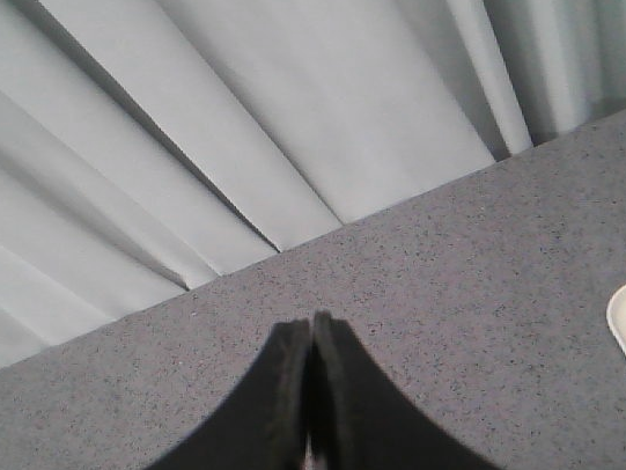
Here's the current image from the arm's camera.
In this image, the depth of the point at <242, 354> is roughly 64.2 centimeters.
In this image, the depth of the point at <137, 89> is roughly 51.2 centimeters.
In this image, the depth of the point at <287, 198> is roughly 64.2 centimeters.
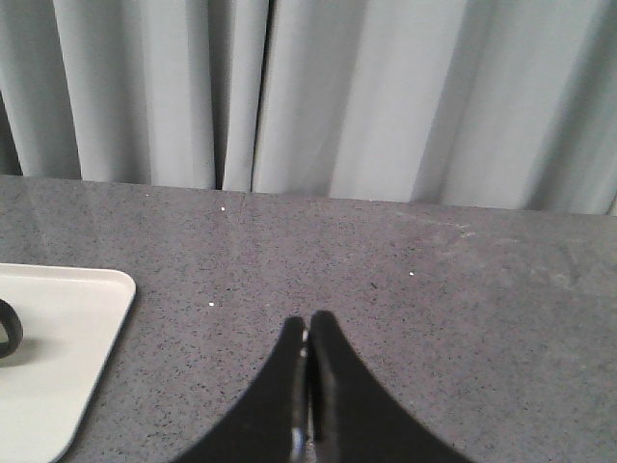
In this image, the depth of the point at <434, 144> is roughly 66.8 centimeters.
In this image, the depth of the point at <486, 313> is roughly 51.8 centimeters.
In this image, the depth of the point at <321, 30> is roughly 58.9 centimeters.
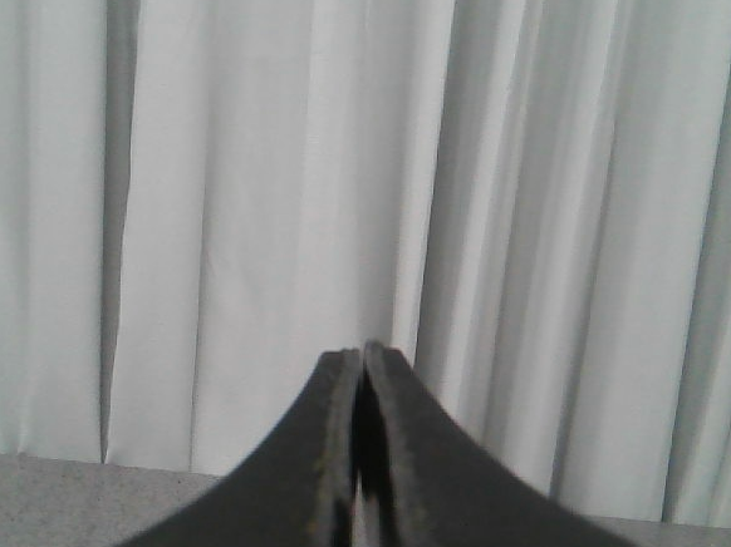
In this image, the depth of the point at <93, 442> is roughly 66.1 centimeters.
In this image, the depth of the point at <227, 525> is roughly 6.3 centimeters.
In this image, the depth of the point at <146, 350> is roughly 64.4 centimeters.
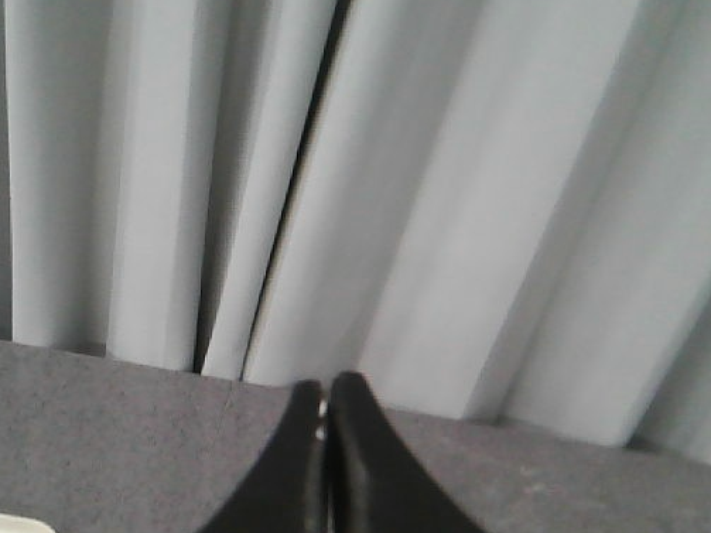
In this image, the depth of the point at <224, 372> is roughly 72.7 centimeters.
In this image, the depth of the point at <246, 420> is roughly 68.6 centimeters.
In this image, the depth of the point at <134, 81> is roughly 57.5 centimeters.
